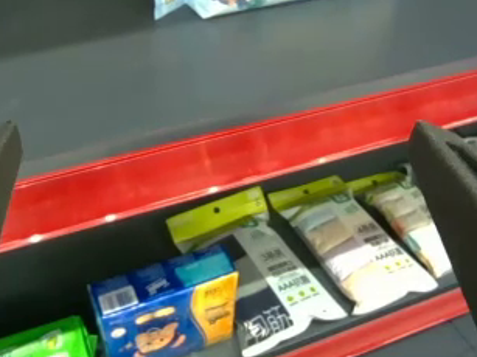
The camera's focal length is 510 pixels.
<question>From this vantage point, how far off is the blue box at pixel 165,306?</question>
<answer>21.7 inches</answer>
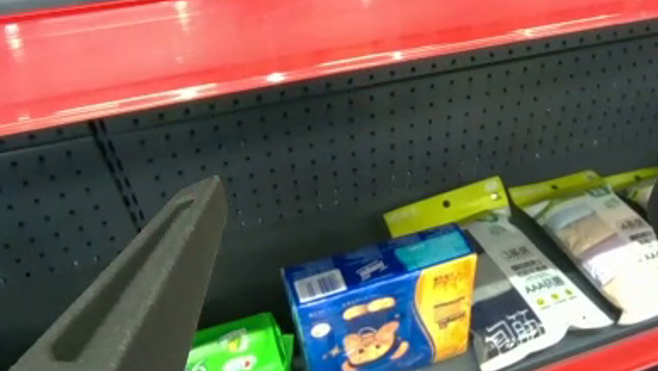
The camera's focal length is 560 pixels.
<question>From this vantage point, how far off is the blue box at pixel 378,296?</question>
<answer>18.2 inches</answer>
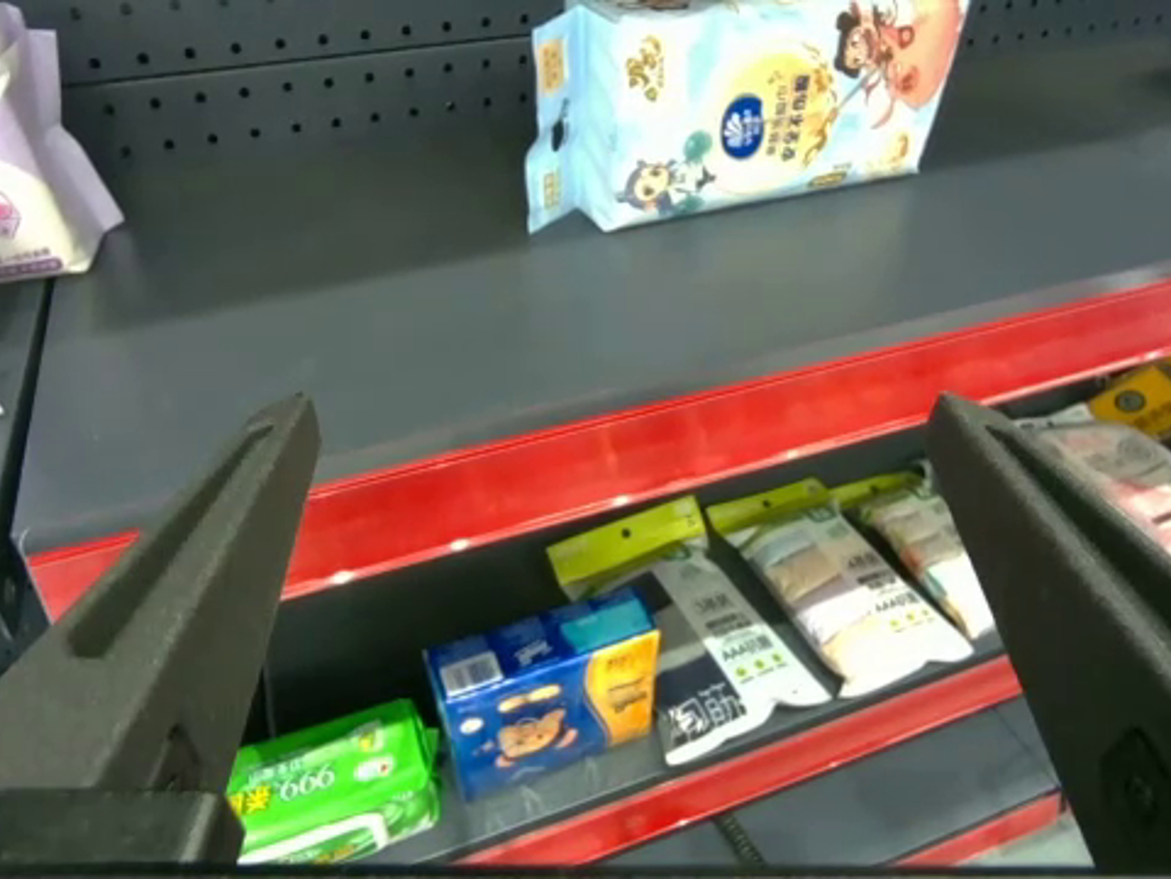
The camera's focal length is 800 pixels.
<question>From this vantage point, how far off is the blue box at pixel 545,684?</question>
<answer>21.7 inches</answer>
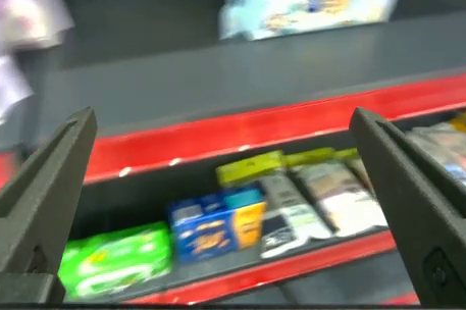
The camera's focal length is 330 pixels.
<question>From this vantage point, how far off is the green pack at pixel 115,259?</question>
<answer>22.2 inches</answer>
